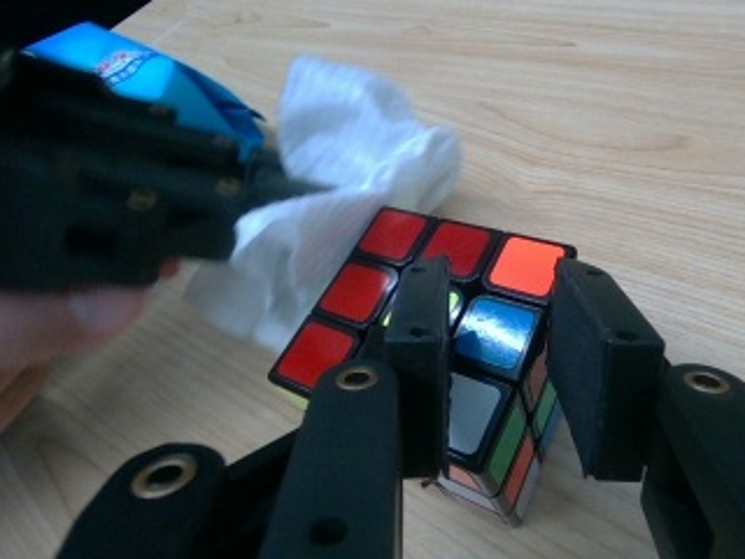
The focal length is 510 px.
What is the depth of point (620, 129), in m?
0.219
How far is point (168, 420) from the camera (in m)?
0.184
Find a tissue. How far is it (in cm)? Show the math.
Location: (357, 145)
Edges: (267, 347), (392, 84)
Size in pixels = sqrt((392 - 267)^2 + (347 - 84)^2) = 291 px
True size: about 8.7 cm
Distance = focal length * true size / size in pixels = 510 * 8.7 / 291 = 15.2 cm
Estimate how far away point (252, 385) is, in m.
0.184
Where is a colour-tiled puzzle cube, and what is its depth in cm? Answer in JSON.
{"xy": [504, 413], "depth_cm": 8.6}
